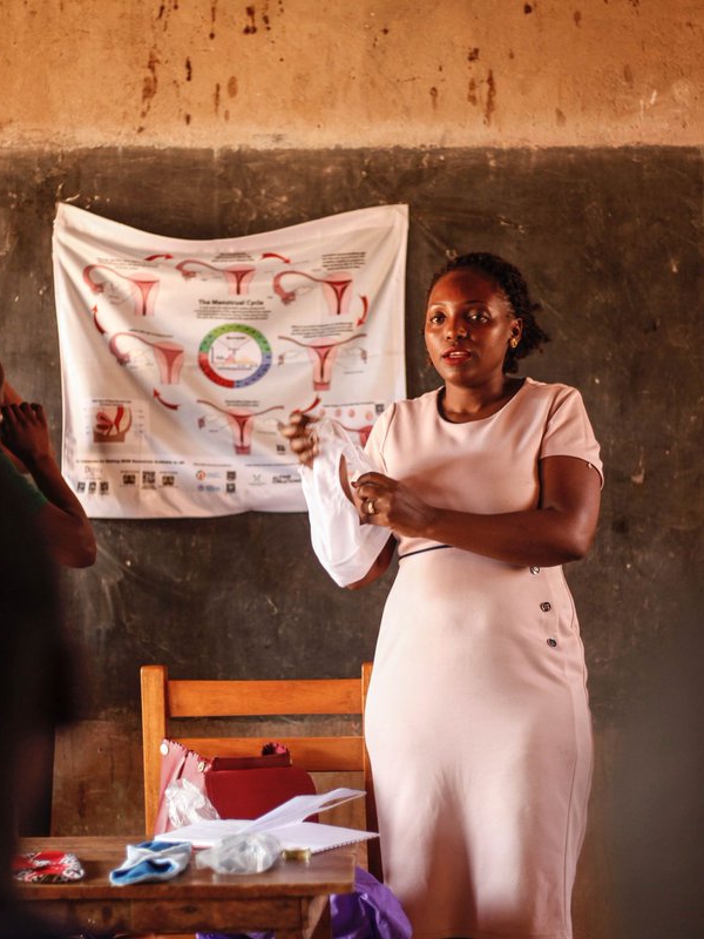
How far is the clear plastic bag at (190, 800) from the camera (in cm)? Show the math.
Edges: (165, 812), (217, 812)
Real span ≈ 10.3 cm
Span in pixels = 217 - 165 = 52 px
Focal length ≈ 1150 px
Distance from the camera = focal length · real span / span in pixels = 1150 · 10.3 / 52 = 227.8 cm
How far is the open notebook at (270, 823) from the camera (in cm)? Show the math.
Edges: (154, 840), (362, 790)
Real span ≈ 32.8 cm
Span in pixels = √((362 - 154)² + (840 - 790)²) = 214 px
Distance from the camera = focal length · real span / span in pixels = 1150 · 32.8 / 214 = 176.3 cm
